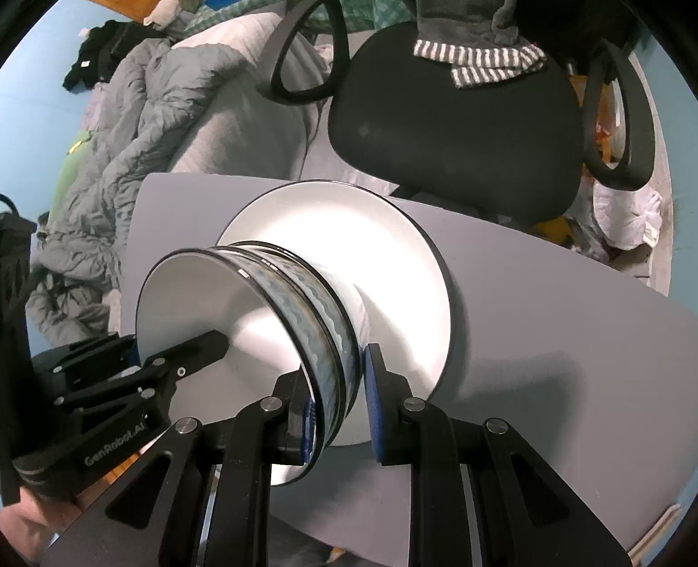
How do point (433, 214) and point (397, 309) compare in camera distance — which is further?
point (433, 214)

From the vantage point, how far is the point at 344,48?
0.418 metres

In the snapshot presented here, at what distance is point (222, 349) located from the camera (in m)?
0.146

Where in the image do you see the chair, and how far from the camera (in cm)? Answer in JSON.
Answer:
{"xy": [453, 119], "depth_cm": 37.5}

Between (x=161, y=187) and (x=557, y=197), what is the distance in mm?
587

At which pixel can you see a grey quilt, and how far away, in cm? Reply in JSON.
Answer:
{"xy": [139, 110], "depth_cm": 65.7}

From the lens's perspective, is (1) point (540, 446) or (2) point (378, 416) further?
(1) point (540, 446)

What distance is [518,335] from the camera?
0.549ft

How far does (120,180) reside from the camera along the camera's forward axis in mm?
546

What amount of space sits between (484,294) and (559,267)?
0.205ft

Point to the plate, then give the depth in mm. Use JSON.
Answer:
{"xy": [349, 226], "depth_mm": 162}

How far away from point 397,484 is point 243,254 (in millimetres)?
231

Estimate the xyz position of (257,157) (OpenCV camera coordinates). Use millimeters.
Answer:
(-294, -409, 795)

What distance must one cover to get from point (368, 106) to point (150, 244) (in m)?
0.422

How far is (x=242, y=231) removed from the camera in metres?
0.179

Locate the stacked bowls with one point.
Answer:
[278, 325]

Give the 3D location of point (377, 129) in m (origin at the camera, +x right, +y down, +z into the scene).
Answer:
(0.050, -0.263, 0.420)

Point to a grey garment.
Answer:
(484, 60)

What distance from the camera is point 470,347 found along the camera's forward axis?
0.590 ft

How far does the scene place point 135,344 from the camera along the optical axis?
129mm

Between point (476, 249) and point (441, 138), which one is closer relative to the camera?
point (476, 249)

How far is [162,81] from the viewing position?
609mm
